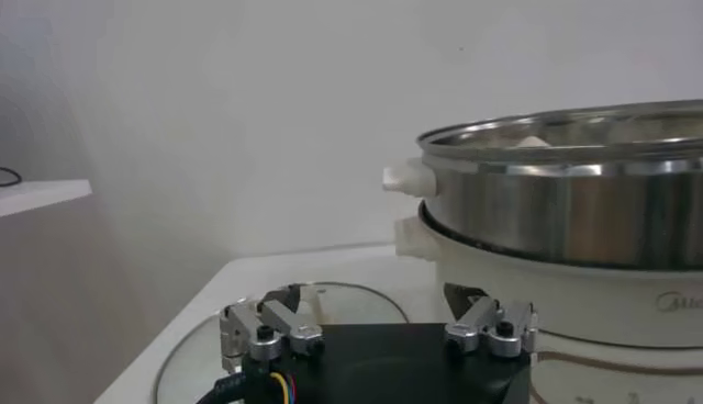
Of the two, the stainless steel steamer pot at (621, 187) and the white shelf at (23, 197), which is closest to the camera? The stainless steel steamer pot
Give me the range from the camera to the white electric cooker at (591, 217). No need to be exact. 0.21 m
